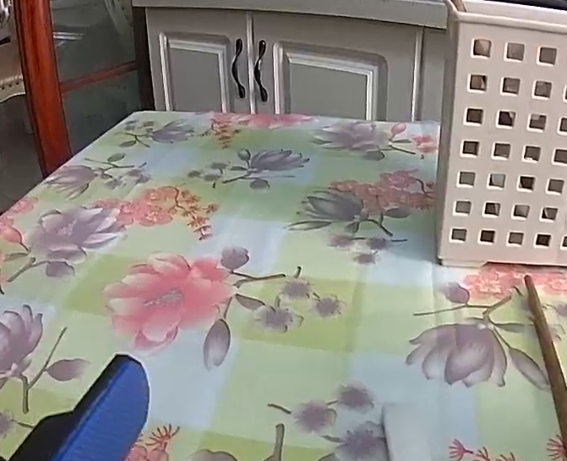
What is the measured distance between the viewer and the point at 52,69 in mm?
1197

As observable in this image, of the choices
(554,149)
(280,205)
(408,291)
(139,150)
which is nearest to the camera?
(554,149)

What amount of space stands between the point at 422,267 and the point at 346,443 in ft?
0.435

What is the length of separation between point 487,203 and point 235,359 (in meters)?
0.159

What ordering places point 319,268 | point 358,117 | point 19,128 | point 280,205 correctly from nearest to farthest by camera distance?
point 319,268, point 280,205, point 358,117, point 19,128

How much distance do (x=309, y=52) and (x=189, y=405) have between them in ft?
2.741

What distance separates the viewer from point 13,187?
219.0cm

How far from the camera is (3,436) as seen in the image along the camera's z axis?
203 millimetres

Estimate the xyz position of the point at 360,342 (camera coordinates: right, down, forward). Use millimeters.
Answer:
(37, 55, 251)

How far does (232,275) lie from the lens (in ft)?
0.998

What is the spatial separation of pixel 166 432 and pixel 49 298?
0.429 feet

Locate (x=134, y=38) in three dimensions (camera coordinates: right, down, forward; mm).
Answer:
(-455, -558, 1433)

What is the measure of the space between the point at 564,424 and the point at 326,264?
0.165 meters

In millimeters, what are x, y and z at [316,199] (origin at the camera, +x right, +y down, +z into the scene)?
(24, -23, 379)

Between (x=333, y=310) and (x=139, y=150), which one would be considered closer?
(x=333, y=310)

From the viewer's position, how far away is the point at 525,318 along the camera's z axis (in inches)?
9.98

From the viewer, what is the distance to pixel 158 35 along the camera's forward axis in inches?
47.68

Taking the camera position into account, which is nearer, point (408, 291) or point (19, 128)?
point (408, 291)

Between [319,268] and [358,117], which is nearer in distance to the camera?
[319,268]

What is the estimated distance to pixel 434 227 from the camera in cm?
34.0

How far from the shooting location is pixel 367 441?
200 millimetres

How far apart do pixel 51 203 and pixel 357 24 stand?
2.102 feet

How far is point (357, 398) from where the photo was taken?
22.0cm
